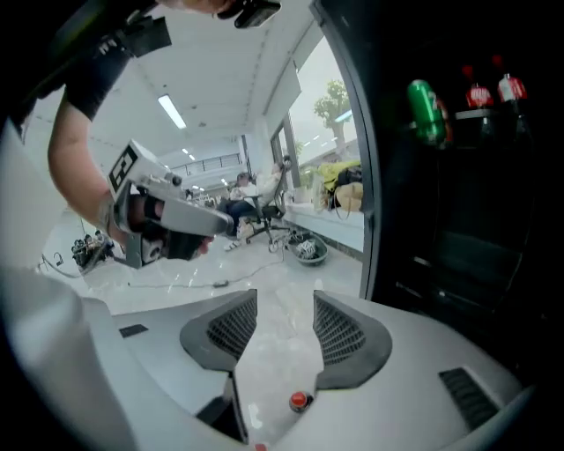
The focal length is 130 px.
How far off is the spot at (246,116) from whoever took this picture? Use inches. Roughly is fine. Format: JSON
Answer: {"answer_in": 114}
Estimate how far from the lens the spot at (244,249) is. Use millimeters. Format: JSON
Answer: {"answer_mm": 1611}
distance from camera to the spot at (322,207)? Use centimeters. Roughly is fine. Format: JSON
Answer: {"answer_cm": 124}
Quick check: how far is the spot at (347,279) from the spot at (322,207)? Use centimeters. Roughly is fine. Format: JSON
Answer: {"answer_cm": 69}
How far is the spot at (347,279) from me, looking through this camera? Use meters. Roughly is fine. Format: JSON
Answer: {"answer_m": 0.82}
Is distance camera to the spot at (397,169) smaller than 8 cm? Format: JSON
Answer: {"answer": false}
